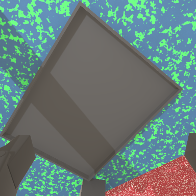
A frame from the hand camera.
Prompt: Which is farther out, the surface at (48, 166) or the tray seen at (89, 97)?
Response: surface at (48, 166)

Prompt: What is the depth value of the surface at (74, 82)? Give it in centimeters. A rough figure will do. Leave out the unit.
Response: 21

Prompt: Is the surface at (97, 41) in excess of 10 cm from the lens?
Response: yep

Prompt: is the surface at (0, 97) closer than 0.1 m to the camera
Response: nope

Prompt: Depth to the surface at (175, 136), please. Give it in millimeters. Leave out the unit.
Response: 243

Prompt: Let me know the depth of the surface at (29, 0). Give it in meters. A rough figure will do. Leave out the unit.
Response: 0.18

